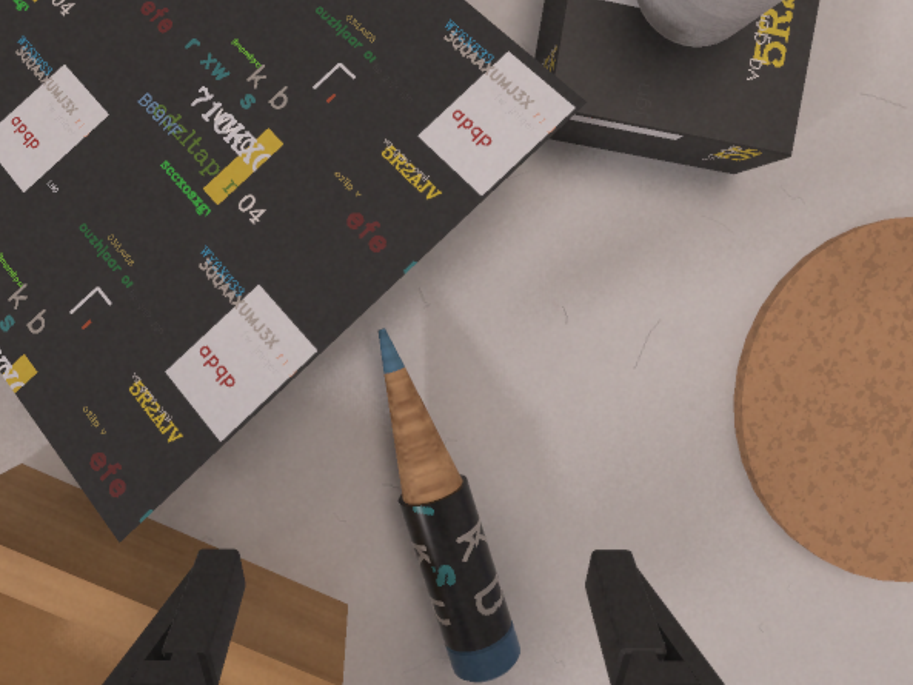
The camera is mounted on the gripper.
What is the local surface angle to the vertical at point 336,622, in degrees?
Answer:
approx. 0°
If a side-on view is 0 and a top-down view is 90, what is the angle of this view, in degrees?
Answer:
approx. 81°
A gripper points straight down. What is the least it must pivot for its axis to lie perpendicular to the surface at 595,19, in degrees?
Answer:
approx. 0°
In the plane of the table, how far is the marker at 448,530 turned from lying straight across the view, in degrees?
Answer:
approx. 73°
